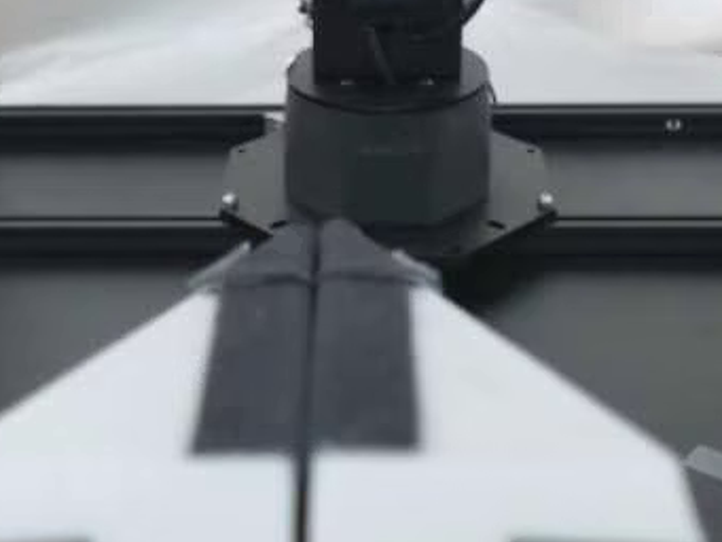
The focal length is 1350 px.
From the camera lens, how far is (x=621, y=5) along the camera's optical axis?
1144mm

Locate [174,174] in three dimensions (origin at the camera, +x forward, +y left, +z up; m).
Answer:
(0.946, 0.131, 0.068)

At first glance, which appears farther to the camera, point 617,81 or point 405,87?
point 617,81

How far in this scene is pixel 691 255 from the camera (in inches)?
32.93

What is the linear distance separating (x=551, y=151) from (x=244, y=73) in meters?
0.263

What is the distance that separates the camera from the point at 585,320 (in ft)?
2.509

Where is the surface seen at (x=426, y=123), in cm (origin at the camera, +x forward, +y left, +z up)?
(73.8, -3.6, 8.0)

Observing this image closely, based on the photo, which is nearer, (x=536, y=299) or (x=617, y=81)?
(x=536, y=299)

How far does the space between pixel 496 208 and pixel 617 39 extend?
0.407 metres

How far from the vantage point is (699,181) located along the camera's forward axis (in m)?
0.933

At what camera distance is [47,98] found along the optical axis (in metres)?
1.052

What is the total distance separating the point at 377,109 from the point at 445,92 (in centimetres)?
4.2

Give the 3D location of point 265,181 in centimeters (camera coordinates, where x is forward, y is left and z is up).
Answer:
(84.2, 6.0, 5.6)

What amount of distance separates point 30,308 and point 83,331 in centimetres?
4.3

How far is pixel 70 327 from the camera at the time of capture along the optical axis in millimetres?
755

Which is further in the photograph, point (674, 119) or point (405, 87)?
point (674, 119)

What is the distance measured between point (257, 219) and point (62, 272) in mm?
124

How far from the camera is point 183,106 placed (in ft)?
3.339

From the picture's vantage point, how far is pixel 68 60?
42.80 inches

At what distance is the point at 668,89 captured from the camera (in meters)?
1.087

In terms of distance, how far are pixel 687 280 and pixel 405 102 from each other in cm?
20.9
